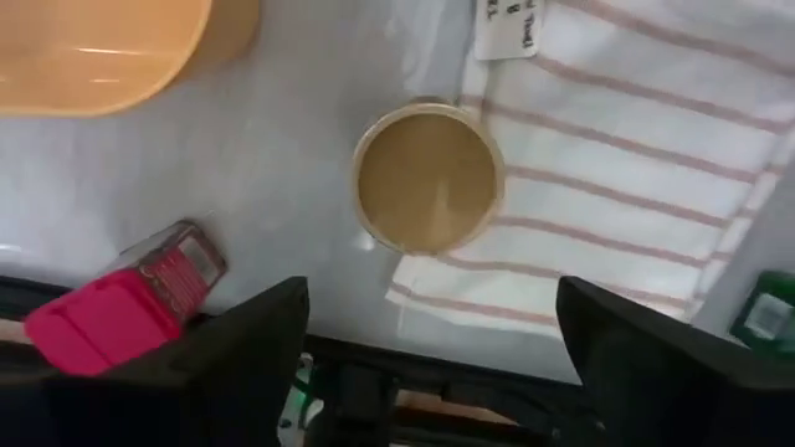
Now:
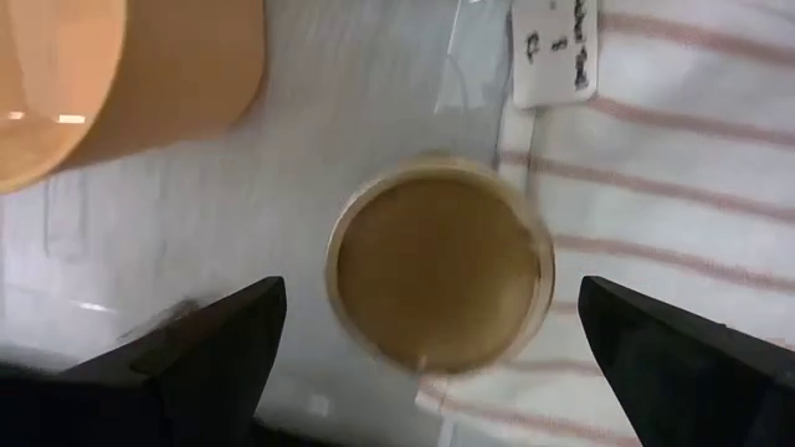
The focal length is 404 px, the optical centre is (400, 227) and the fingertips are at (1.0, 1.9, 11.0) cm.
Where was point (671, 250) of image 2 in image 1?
[586, 179]
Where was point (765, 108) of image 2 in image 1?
[659, 74]
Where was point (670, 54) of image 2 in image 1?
[596, 26]
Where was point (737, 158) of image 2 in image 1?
[636, 110]
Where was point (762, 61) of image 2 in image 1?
[658, 38]
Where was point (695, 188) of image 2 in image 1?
[604, 132]
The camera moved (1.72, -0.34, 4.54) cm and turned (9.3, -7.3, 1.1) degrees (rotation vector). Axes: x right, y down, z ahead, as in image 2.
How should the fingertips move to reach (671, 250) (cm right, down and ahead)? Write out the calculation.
Match in image 1: (586, 179)
Lens distortion: small, but there's too little parallax to triangulate reliably
Depth by eye: about 19.2 cm
Right of the camera: about 13.1 cm
Down from the camera: about 1.1 cm
Offset = (right, down, depth) - fingertips = (13.1, 1.1, 19.2) - (1.0, 1.9, 11.0) = (12.1, -0.8, 8.2) cm
If I closed now, would that point be between the fingertips? no
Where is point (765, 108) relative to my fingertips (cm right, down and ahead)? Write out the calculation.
Match in image 1: (659, 74)
Lens distortion: small
Without the rotation = (659, 74) rotated by (-9.3, 7.3, -1.1) degrees = (720, 129)
Parallax in x = 720 - 765 = -45 px
Pixels from centre = 720 - 400 = 320 px
Depth = (focal length * move right - pixels from centre * move ahead) / parallax = (404 * 1.72 - 320 * 4.54) / (-45) = (694.88 - 1452.8) / (-45) = -757.92 / (-45) = 16.8 cm
Right of the camera: about 15.4 cm
Down from the camera: about -5.0 cm
Offset = (right, down, depth) - fingertips = (15.4, -5.0, 16.8) - (1.0, 1.9, 11.0) = (14.4, -6.9, 5.8) cm
If I closed now, would that point be between the fingertips? no
